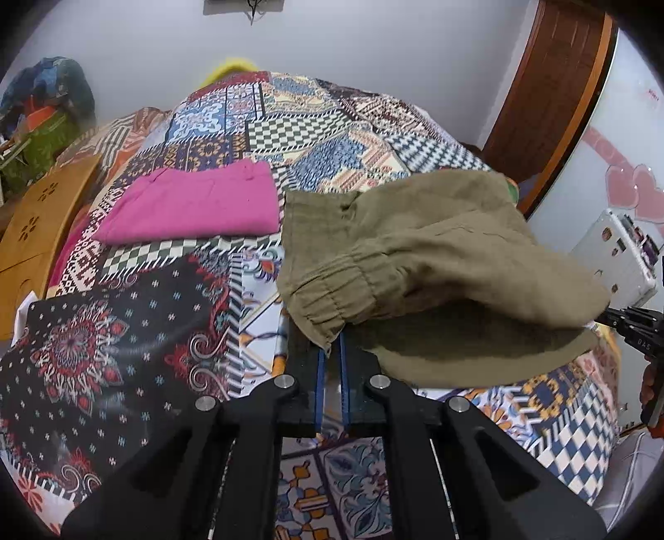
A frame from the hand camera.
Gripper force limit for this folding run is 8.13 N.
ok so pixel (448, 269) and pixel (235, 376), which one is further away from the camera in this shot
pixel (235, 376)
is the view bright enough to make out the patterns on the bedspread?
Yes, the light is even and the patterns are clearly visible.
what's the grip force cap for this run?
8.13 N
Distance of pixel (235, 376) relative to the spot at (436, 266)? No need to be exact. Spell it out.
six inches
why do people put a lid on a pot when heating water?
The lid traps heat and steam, so the water boils sooner.
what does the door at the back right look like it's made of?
It looks like dark brown wood.
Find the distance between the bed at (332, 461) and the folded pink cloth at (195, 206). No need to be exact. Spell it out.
twelve inches
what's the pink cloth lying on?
It's lying on the patterned patchwork cover on the bed.
